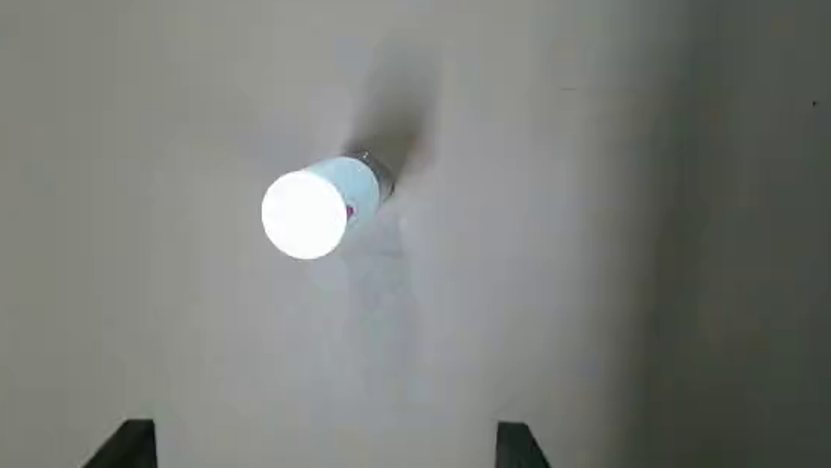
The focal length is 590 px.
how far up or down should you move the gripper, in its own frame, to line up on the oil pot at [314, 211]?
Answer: Up 0.039m
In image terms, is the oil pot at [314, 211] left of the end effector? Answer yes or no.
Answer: Yes
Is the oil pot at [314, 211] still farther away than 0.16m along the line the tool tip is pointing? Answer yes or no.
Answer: Yes
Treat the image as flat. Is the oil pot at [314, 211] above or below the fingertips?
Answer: Above
